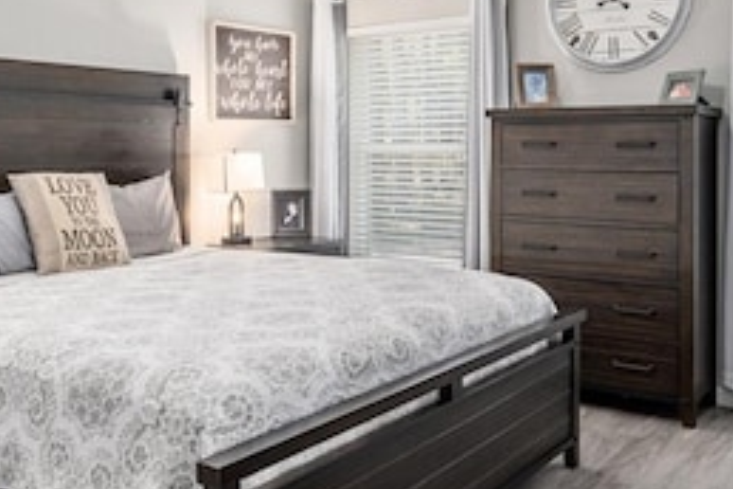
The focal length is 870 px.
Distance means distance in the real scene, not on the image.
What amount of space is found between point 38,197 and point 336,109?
2.36 m

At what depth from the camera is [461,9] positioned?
5.16 m

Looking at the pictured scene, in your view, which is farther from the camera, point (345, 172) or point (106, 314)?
point (345, 172)

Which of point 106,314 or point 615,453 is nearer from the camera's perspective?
point 106,314

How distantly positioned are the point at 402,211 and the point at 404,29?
1.15m

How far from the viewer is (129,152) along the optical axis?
4.50m

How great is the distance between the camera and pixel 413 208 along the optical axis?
18.2ft

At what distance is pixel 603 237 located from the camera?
4327 millimetres

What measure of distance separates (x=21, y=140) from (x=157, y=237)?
80 cm

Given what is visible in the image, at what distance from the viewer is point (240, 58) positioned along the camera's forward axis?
17.0ft

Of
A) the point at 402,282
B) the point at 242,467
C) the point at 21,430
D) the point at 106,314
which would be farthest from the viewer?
the point at 402,282

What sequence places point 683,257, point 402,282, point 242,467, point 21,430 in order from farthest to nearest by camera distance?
point 683,257
point 402,282
point 21,430
point 242,467

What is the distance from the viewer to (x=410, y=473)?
8.48 ft

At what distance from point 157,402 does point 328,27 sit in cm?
392

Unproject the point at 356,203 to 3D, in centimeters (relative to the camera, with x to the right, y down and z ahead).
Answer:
(-8, -29, 575)

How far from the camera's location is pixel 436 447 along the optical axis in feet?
8.88

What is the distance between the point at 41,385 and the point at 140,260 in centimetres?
186

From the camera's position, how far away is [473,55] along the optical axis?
4970 millimetres

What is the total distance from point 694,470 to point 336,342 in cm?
195

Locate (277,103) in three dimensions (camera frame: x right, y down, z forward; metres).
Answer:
(-0.58, -0.91, 5.49)

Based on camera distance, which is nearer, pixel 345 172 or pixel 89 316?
pixel 89 316

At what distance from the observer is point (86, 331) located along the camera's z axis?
8.11 ft

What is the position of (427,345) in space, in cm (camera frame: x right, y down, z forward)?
(18, 30, 274)
